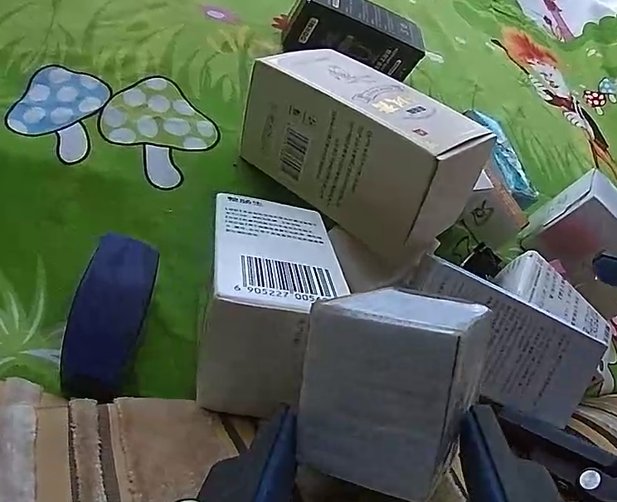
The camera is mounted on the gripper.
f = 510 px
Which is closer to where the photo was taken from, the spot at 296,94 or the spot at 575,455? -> the spot at 575,455
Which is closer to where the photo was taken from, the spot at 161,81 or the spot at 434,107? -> the spot at 434,107
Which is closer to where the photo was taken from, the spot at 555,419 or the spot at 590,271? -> the spot at 555,419
